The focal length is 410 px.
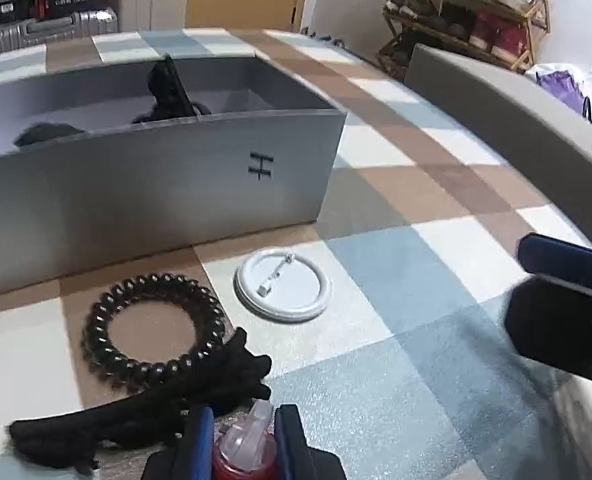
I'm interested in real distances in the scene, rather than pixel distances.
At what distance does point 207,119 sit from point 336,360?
10.5 cm

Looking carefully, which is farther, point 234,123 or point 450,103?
point 450,103

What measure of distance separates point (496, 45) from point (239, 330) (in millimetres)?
1526

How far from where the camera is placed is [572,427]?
0.506 feet

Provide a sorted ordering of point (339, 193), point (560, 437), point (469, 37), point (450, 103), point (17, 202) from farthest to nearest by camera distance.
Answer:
1. point (469, 37)
2. point (450, 103)
3. point (339, 193)
4. point (560, 437)
5. point (17, 202)

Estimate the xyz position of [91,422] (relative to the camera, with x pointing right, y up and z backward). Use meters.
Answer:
(-0.062, -0.054, -0.106)

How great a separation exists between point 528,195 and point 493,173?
3.8cm

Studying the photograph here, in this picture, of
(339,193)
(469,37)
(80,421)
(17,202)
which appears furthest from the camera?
(469,37)

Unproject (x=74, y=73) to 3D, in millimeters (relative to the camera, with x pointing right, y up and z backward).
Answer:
(-114, 96, -188)

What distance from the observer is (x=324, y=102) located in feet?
0.635

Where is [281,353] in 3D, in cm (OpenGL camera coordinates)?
(-0.5, -4.3, -15.4)

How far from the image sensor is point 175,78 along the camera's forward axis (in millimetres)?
185

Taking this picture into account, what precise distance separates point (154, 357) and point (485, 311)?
0.164 m

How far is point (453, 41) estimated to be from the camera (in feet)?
4.511

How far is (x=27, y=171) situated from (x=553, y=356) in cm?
16.5

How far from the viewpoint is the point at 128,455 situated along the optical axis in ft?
0.357

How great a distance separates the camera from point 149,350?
14.0cm

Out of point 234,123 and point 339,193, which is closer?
point 234,123

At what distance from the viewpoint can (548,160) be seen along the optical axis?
411 millimetres

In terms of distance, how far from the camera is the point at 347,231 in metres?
0.223

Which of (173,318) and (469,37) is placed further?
(469,37)

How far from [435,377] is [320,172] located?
108 mm

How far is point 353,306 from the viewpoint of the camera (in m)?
0.181
